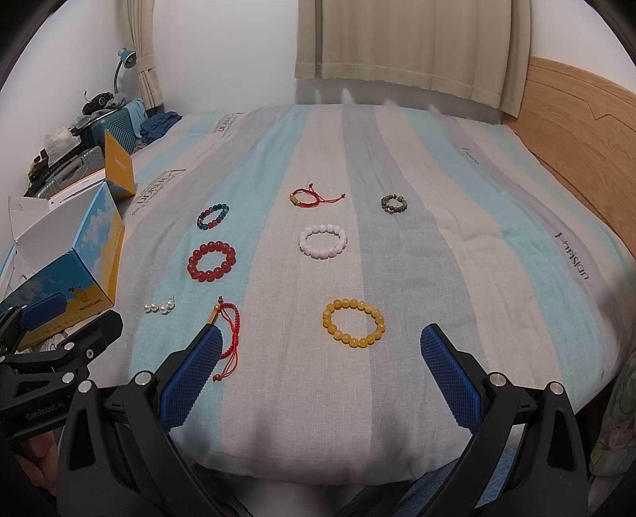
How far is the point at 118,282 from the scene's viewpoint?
0.970ft

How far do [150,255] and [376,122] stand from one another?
0.937 metres

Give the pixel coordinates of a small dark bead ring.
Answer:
[394,204]

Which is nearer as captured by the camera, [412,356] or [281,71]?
[412,356]

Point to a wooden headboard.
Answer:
[580,131]

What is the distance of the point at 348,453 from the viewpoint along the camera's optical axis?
17.0cm

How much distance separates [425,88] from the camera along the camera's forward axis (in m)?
0.919

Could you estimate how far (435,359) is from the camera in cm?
9.2

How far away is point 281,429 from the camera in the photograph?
0.186 m

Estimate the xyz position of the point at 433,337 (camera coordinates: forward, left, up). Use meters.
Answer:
(0.096, -0.048, -0.035)

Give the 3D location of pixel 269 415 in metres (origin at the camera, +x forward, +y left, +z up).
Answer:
(0.195, 0.053, -0.149)

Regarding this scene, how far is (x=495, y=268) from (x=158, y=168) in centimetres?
96.4

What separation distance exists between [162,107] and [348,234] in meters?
1.488

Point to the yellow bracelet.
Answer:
(352,323)

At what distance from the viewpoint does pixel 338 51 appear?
2.678ft

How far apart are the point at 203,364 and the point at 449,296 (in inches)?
11.77

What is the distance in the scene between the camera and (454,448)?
0.522 feet

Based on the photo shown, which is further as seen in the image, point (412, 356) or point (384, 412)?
point (412, 356)

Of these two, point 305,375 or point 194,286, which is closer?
point 305,375

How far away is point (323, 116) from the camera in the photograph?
3.063 feet
